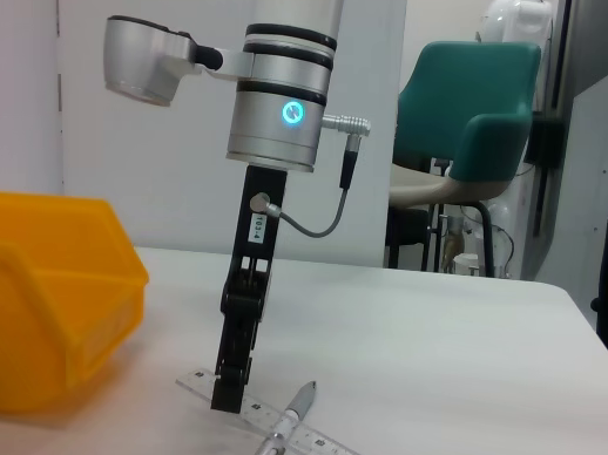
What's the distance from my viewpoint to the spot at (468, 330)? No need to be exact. approximately 66cm
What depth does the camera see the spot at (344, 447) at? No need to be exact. approximately 45cm
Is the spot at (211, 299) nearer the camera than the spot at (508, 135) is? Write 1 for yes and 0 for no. 1
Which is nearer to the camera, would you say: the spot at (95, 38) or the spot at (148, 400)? the spot at (148, 400)
